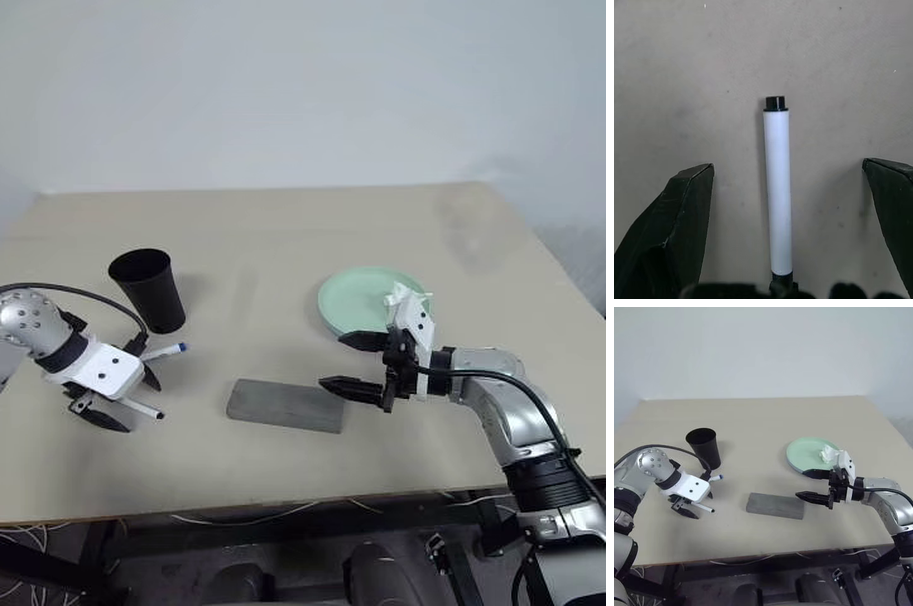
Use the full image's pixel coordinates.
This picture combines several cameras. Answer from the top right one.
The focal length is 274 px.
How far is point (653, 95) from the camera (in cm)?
11.4
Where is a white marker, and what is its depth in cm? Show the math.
Position in the image: (779, 186)
Edge pixels: (775, 96), (783, 288)
Size in the image = √((783 - 775)² + (288 - 96)²) = 192 px
Actual size ≈ 8.0 cm
Distance from the camera = focal length × actual size / size in the image = 274 × 8.0 / 192 = 11.4 cm
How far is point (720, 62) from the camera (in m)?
0.110
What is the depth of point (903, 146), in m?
0.113
